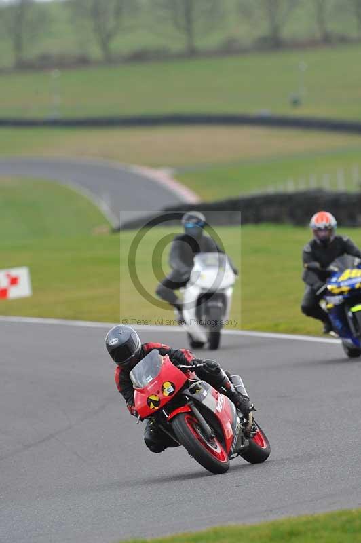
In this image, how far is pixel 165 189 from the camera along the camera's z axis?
53906 mm

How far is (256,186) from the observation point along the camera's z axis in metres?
52.9

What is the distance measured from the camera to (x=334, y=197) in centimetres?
2708

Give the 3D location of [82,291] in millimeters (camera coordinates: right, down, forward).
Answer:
(-2356, 481, 23656)

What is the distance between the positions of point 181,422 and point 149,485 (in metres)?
0.59

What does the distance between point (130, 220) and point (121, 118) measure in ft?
139

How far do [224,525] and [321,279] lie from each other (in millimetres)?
6972

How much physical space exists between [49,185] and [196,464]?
1977 inches

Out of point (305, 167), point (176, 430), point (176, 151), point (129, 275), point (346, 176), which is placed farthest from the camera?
point (176, 151)

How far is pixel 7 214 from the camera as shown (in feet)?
161

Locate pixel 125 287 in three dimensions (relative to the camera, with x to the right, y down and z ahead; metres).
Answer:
(-1.35, 0.40, 24.42)

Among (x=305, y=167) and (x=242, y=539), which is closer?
(x=242, y=539)

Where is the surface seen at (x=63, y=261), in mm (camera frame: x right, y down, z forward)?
(-3466, -291, 29156)

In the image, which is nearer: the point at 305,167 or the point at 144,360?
the point at 144,360

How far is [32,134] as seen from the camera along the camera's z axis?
79.1m

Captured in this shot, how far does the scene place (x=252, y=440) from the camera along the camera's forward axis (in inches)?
299

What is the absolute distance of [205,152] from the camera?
65.7 metres

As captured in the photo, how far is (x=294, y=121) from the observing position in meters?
69.9

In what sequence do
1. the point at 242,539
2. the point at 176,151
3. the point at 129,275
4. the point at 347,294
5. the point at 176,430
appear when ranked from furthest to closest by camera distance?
the point at 176,151
the point at 129,275
the point at 347,294
the point at 176,430
the point at 242,539

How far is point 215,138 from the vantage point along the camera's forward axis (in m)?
69.8

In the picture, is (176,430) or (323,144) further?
(323,144)

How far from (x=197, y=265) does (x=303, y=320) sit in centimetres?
323

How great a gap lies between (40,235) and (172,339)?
28.4 m
